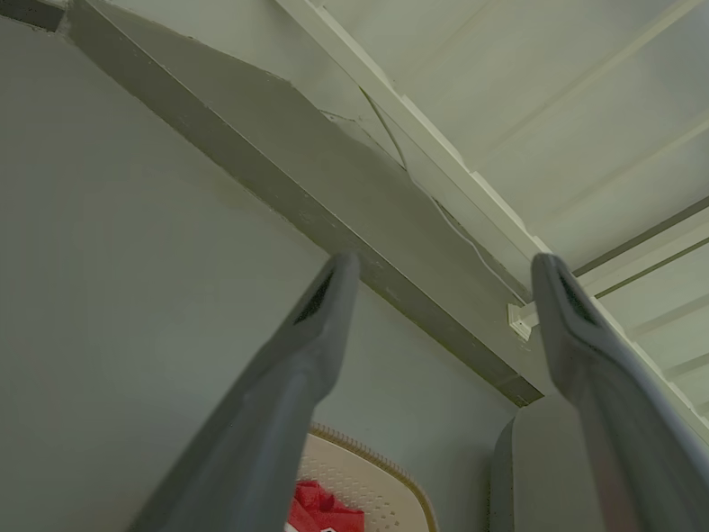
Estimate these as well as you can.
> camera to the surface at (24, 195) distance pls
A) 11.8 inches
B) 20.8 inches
B
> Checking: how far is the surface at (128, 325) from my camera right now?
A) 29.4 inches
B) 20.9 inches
B
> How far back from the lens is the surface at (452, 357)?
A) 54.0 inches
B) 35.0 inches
B
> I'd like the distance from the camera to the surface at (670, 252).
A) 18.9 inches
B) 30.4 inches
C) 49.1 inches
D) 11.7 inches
B
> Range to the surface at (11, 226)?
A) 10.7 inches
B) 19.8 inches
B
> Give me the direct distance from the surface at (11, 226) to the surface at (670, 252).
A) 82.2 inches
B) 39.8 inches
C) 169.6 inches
B
